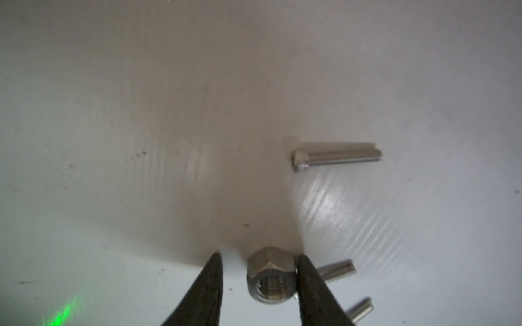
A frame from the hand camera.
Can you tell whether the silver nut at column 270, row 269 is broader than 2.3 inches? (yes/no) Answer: No.
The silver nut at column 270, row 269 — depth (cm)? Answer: Maybe 8.4 centimeters.
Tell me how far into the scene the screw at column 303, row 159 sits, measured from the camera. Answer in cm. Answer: Roughly 7.2 centimeters from the viewpoint.
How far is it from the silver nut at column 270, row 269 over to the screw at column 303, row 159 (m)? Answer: Approximately 0.051 meters.
